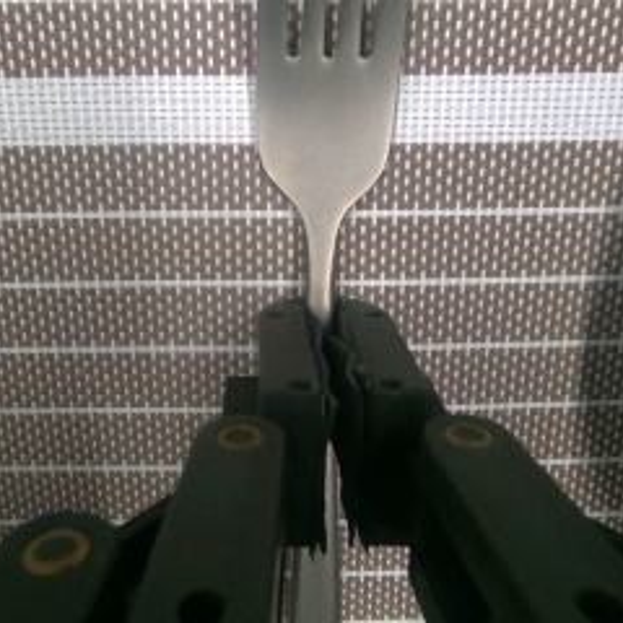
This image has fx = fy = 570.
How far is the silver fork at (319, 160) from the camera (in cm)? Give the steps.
True span ≈ 2.1 cm
Endpoints: (264, 159), (384, 162)
Span in the image = √((384 − 264)² + (162 − 159)²) = 120 px
Distance = focal length × true span ÷ span in the image = 570 × 2.1 ÷ 120 = 10.0 cm
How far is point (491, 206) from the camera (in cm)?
10.2
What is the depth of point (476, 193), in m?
0.101
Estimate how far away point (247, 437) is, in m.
0.072
